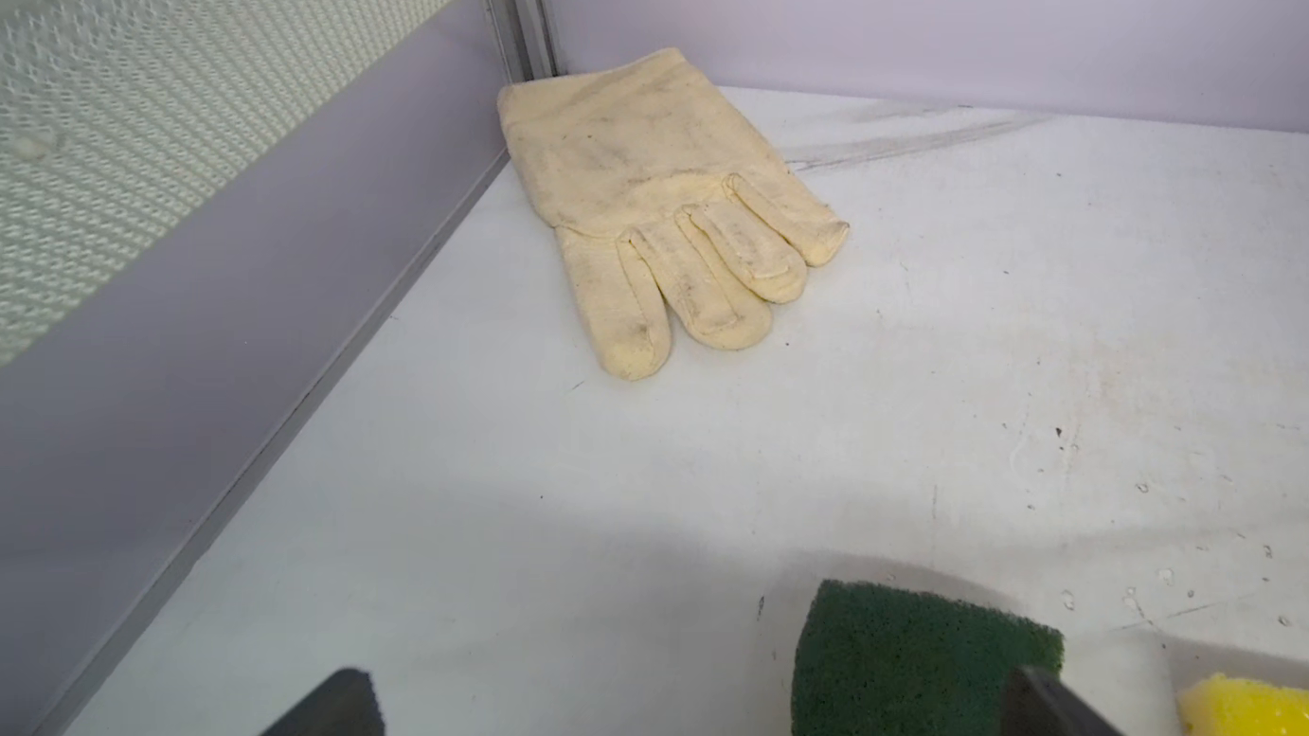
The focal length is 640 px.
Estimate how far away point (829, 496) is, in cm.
23.2
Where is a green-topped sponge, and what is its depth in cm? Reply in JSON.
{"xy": [904, 662], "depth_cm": 17.4}
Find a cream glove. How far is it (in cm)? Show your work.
Position in the image: (683, 216)
Endpoints: (560, 246), (776, 152)
Span in the image = sqrt((776 - 560)**2 + (246 - 152)**2) = 236 px
Physical span ~ 13.0 cm
Depth = focal length * physical span / span in the image = 640 * 13.0 / 236 = 35.3 cm
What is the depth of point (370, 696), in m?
0.093
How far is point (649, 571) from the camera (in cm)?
22.0
